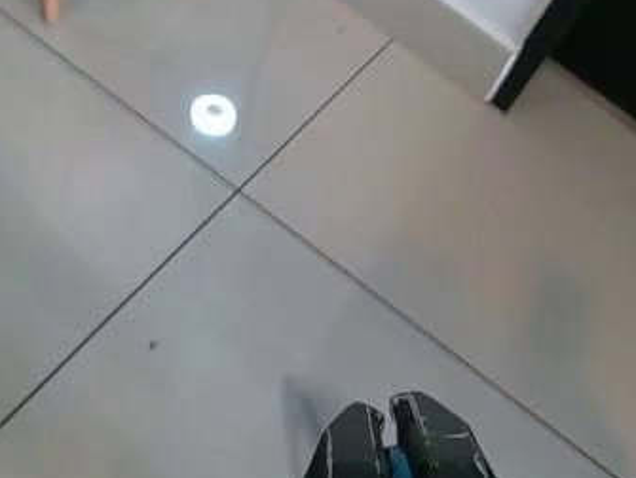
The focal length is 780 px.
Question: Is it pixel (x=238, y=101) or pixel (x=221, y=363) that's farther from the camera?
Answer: Between pixel (x=238, y=101) and pixel (x=221, y=363), the one lying at greater depth is pixel (x=238, y=101).

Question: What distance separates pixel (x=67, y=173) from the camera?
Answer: Measured from the camera, pixel (x=67, y=173) is 903 millimeters away.

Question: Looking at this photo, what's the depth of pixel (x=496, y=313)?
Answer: As far as I can tell, pixel (x=496, y=313) is 936 millimeters from the camera.

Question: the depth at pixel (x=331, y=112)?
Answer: Pixel (x=331, y=112) is at a depth of 1036 millimeters.

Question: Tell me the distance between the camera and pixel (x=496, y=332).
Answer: Looking through the camera, pixel (x=496, y=332) is about 923 millimeters away.

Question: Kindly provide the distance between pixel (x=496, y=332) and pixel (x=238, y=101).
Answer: The direct distance between pixel (x=496, y=332) and pixel (x=238, y=101) works out to 437 millimeters.

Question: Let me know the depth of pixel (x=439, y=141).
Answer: Pixel (x=439, y=141) is at a depth of 1054 millimeters.

